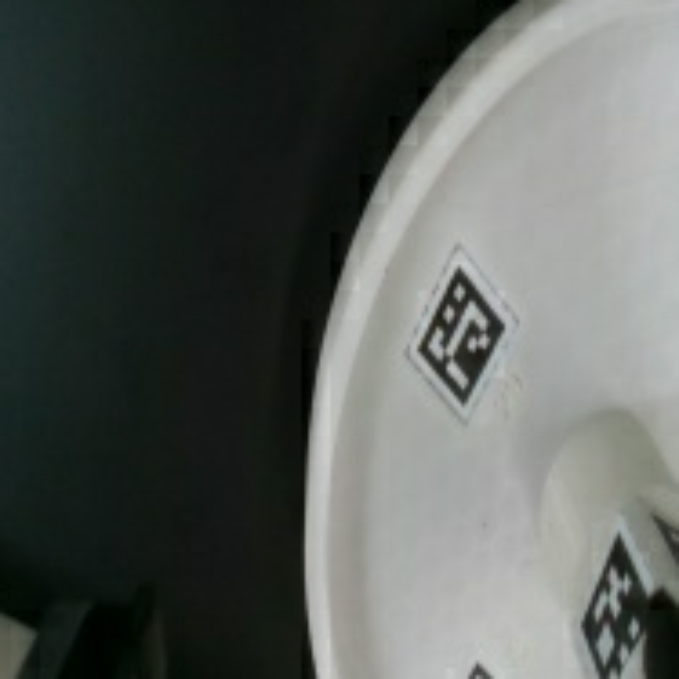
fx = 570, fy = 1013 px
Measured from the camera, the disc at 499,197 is 172 millimetres away.
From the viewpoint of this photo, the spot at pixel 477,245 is 176 millimetres away.
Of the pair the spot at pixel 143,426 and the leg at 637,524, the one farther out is the spot at pixel 143,426.
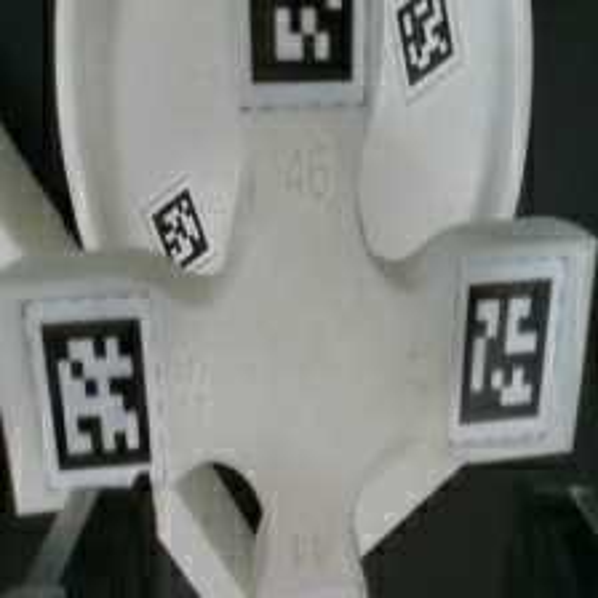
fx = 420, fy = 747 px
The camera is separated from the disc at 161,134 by 197 millimetres.
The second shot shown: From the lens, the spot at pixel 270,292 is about 89 millimetres away.
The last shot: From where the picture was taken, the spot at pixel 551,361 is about 100 millimetres away.
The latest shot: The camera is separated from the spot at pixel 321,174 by 85 millimetres.
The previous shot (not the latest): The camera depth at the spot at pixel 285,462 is 197 millimetres.
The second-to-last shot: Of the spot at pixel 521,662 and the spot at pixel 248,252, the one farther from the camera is the spot at pixel 521,662.
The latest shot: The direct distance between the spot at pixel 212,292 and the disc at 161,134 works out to 124 millimetres.
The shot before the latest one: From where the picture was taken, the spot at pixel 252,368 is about 189 millimetres away.
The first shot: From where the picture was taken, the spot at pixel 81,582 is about 206 millimetres away.
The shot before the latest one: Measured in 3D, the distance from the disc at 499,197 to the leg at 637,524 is 66 millimetres.
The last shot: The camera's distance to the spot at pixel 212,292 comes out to 90 millimetres.
